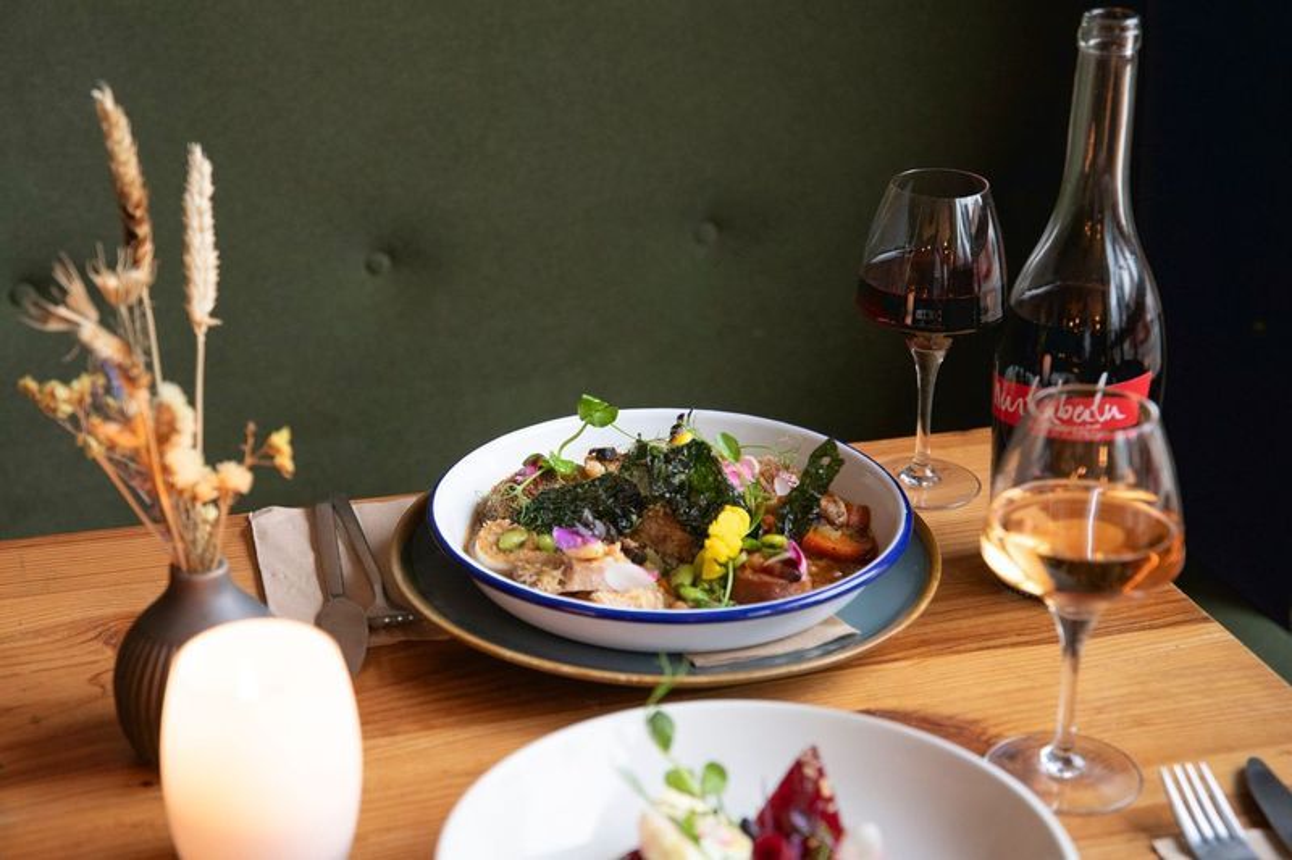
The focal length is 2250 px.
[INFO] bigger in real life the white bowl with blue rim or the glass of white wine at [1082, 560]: white bowl with blue rim
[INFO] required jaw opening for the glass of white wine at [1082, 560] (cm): 8.6
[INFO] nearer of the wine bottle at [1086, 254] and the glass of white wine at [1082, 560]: glass of white wine
